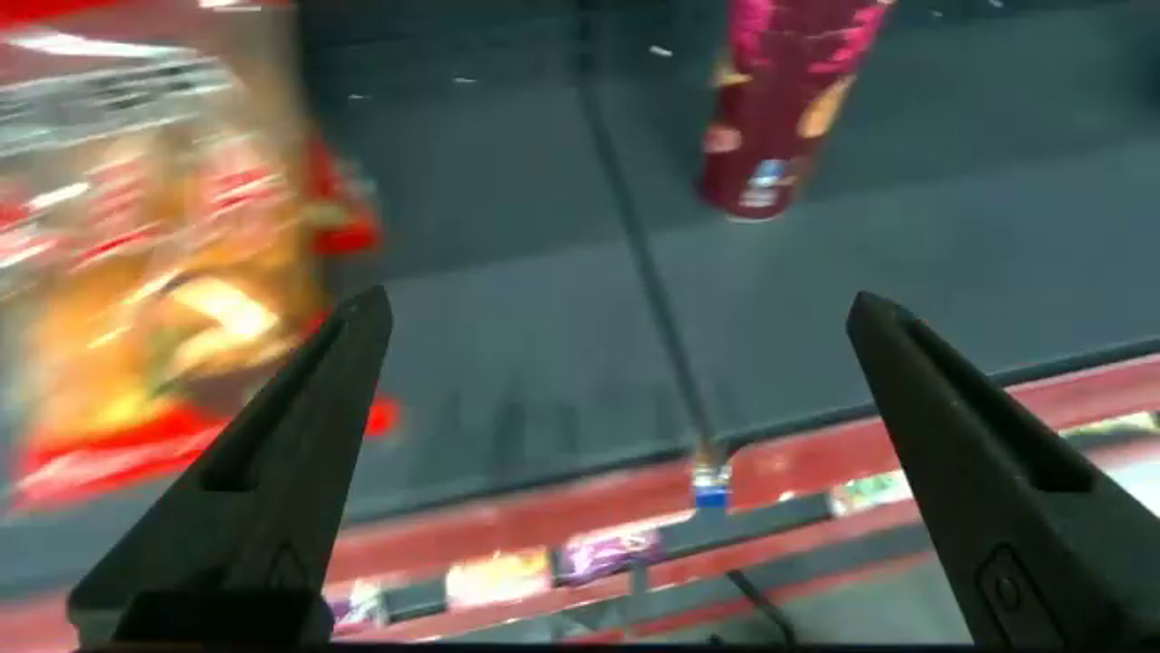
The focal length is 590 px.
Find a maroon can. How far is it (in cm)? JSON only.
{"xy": [800, 38], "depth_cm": 27.1}
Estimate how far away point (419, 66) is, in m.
0.412
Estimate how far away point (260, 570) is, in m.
0.072
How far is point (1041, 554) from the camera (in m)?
0.074
